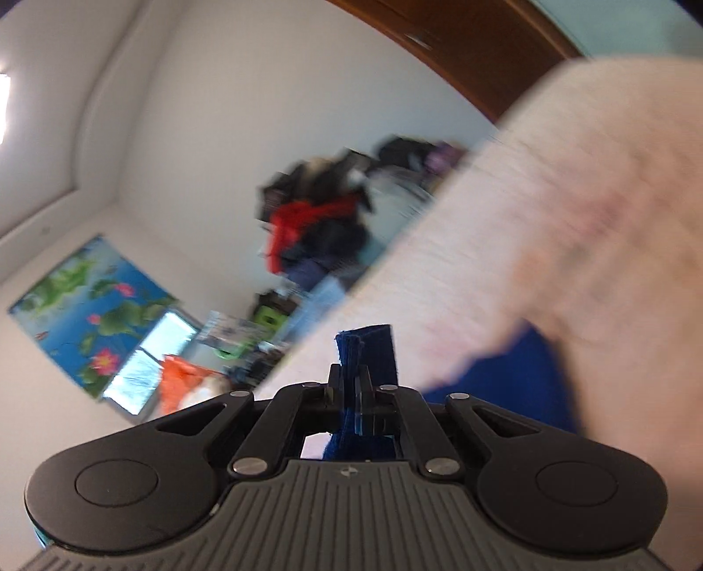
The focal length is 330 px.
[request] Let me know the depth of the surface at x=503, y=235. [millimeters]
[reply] 324mm.
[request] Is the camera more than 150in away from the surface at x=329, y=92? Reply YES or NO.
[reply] NO.
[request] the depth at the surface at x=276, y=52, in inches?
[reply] 71.5in.
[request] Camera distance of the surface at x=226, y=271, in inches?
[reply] 117.3in.
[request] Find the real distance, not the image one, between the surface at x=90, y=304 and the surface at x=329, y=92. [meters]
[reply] 2.475m.
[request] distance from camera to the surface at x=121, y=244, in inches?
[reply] 102.2in.
